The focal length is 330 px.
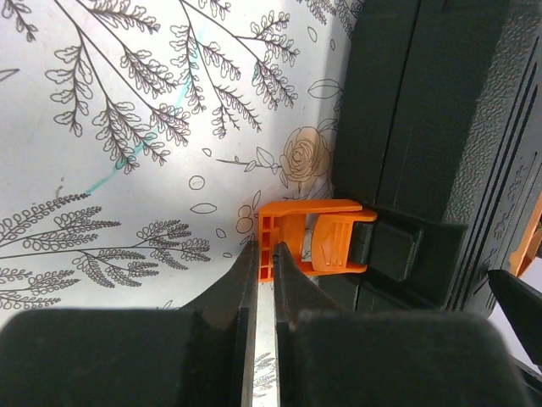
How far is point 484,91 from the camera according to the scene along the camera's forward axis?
10.5 cm

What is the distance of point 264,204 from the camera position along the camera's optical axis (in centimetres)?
14.6

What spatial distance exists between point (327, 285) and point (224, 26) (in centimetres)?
13.3

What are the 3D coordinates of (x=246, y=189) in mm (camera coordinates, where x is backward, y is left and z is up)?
(-136, 11, 8)

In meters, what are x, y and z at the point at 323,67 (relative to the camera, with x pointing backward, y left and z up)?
(-0.140, -0.021, 0.060)

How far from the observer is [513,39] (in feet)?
0.330

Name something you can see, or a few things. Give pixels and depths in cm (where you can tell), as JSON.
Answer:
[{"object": "case", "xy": [440, 127], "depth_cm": 11.4}, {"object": "orange latch", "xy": [309, 242]}]

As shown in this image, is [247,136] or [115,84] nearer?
[115,84]

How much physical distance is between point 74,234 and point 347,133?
11.3cm

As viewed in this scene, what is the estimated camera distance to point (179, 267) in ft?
0.419

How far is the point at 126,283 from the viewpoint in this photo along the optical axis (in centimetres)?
11.5

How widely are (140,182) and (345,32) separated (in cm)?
10.6

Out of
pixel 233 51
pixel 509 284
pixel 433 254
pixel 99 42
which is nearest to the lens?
pixel 99 42

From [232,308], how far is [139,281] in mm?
57

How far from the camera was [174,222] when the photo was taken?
0.391 ft

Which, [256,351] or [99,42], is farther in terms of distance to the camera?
[256,351]

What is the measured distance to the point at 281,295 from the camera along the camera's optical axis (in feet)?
0.290

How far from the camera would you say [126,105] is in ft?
0.312
